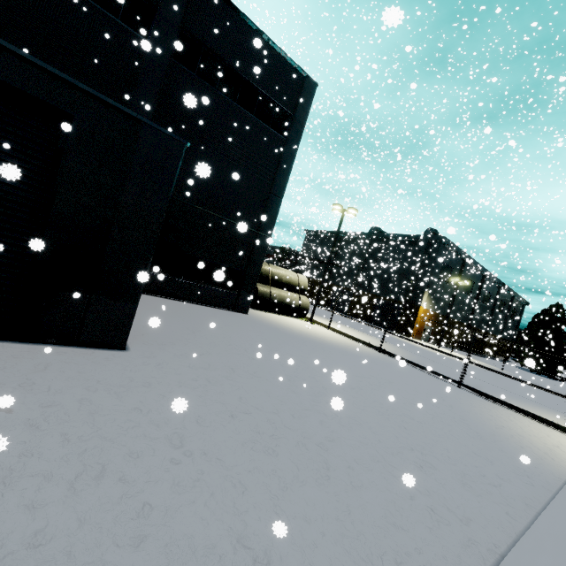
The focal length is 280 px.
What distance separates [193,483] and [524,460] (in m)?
7.15

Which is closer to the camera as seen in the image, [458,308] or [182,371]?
[182,371]

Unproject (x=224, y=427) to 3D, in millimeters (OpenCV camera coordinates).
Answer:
(-983, 2417, 4730)

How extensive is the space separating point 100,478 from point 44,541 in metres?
0.73

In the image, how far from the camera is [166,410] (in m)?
4.70

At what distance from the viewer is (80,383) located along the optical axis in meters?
4.74

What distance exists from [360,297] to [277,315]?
31.7 m

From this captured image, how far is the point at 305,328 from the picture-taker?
19516mm

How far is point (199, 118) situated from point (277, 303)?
1322 cm

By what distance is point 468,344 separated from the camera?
56.2 metres

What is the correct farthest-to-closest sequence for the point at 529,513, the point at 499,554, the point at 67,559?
the point at 529,513, the point at 499,554, the point at 67,559

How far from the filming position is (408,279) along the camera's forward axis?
147ft

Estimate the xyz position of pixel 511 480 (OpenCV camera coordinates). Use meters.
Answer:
(4.88, 4.22, 6.04)

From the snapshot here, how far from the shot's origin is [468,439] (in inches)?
302

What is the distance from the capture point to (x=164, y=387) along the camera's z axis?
5.45m

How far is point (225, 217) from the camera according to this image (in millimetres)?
15781

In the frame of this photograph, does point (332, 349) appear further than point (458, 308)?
No

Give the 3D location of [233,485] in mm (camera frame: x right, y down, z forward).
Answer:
(-624, 2524, 3535)

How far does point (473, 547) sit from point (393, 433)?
112 inches

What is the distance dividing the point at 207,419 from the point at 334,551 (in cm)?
261

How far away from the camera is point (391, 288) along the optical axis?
46656mm

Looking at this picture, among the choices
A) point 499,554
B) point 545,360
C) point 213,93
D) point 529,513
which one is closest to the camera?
point 499,554

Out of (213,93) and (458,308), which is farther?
(458,308)
